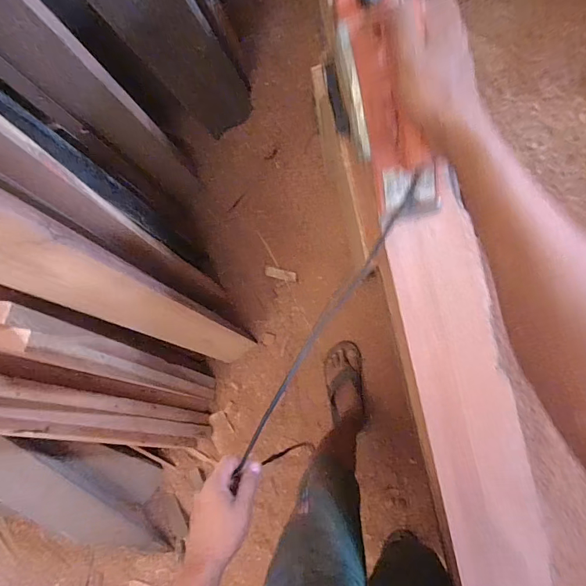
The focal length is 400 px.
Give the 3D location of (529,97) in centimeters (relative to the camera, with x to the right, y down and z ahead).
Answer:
(40.2, -33.2, 67.6)

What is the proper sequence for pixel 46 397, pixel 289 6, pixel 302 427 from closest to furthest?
pixel 46 397
pixel 289 6
pixel 302 427

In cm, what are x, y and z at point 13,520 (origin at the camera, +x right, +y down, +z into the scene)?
(-108.1, 88.1, 153.9)

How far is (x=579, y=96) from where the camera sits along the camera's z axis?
0.627 m

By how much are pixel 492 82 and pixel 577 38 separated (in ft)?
0.463

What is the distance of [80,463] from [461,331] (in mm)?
1073

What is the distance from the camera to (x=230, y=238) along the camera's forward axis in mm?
1187

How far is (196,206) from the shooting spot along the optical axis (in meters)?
1.138

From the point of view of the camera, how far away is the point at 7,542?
1.546 meters

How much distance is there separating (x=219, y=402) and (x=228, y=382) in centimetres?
6.4

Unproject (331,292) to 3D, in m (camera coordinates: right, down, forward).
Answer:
(0.114, -0.003, 1.190)

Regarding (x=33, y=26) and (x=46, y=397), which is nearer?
(x=33, y=26)

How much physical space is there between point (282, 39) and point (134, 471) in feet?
4.200

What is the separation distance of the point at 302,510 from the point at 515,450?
35.3 centimetres

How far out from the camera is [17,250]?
1.792 ft

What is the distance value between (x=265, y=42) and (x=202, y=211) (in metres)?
0.468

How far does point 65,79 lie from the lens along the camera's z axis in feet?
2.409

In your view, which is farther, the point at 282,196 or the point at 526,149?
the point at 282,196

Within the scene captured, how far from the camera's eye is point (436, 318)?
0.471 metres

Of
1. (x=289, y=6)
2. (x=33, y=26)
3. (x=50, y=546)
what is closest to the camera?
(x=33, y=26)

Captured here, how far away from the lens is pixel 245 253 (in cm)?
119.8

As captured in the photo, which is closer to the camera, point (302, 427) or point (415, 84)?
point (415, 84)

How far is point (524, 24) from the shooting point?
2.299ft
